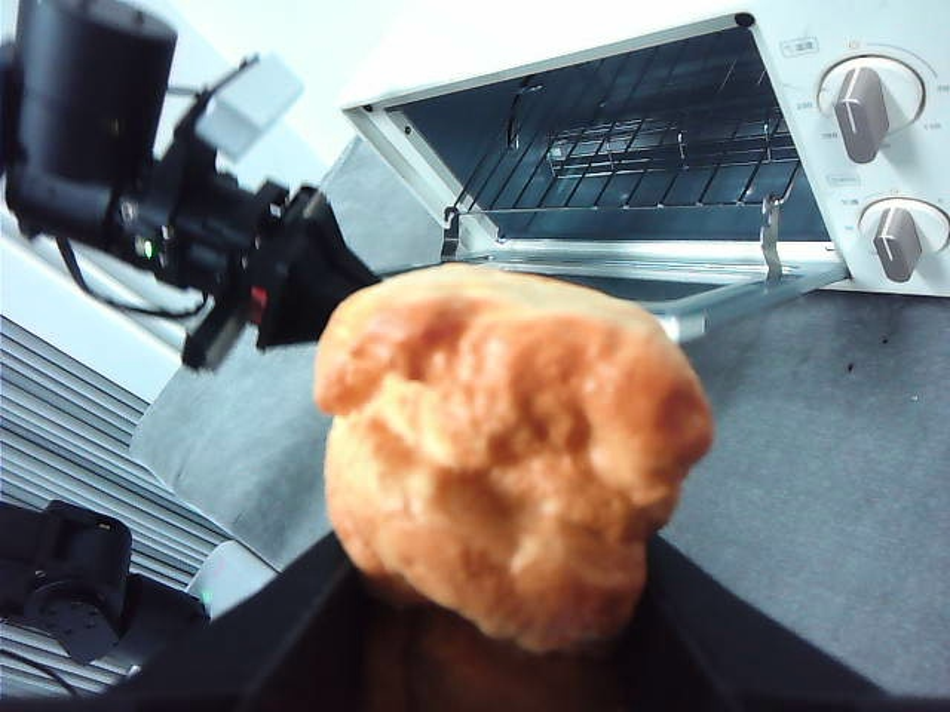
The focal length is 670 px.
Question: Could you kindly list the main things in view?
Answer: Baked item, toaster oven, wire rack, control knobs, black robot arm, gripper jaws, grey surface

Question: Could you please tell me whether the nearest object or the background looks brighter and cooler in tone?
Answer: The background looks brighter and cooler.

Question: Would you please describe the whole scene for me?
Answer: A gripper holds a golden-brown, lumpy baked item close to the camera, above a grey surface. Behind it is a white toaster oven with its door open and a wire rack inside. Another black robot arm reaches in from the left, and a ridged, silvery surface shows at the lower left.

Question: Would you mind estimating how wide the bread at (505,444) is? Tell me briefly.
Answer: The bread at (505,444): about 48 mm.

